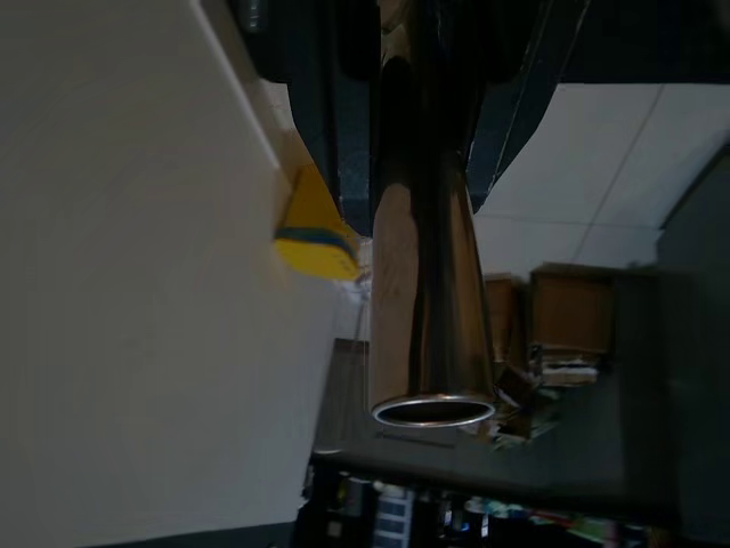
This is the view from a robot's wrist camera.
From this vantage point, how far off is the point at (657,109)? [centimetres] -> 99.5 centimetres
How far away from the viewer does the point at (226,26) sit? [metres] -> 0.938 metres
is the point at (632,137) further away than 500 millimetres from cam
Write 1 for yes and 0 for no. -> 1
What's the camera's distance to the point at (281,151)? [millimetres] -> 1220 millimetres
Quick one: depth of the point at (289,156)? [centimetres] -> 126.8 centimetres
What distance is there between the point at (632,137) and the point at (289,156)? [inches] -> 34.7 inches
